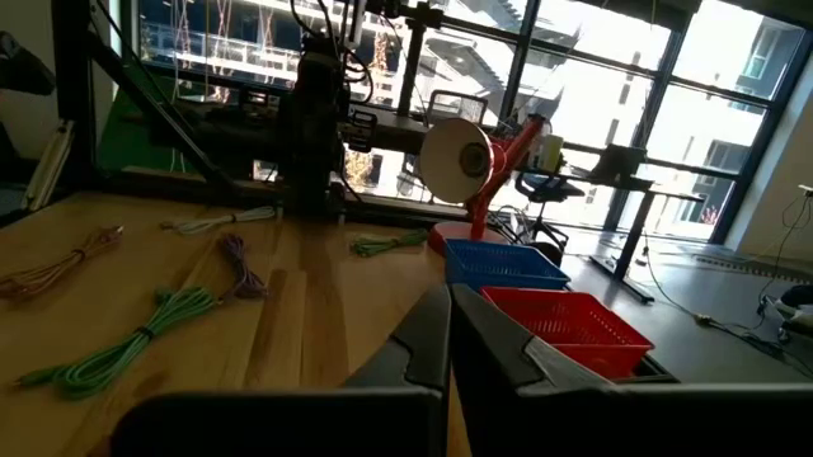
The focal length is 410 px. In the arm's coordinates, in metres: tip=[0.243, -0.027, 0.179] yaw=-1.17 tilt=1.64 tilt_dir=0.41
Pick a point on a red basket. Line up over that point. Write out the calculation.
Red basket: pixel (565, 316)
Spot straight below the gripper: below the image
Gap right in the image ≈ 0.202 m
Gap up in the image ≈ 0.342 m
Image right, in the arm's axes = (cos(yaw), sin(yaw)) = (cos(-1.17), sin(-1.17)) = (0.390, -0.921)
Image up, in the arm's axes = (-sin(yaw), cos(yaw)) = (0.921, 0.390)
Move = gap right × image right + gap up × image up = 0.202 × (0.390, -0.921) + 0.342 × (0.921, 0.390) = (0.394, -0.053) m
New position = tip + move = (0.243, -0.027) + (0.394, -0.053) = (0.637, -0.080) m
Length of the move = √(0.394² + (-0.053)²) = 0.398 m
Lined up before moving (within 0.02 m)? 0.398 ≥ 0.02, so no
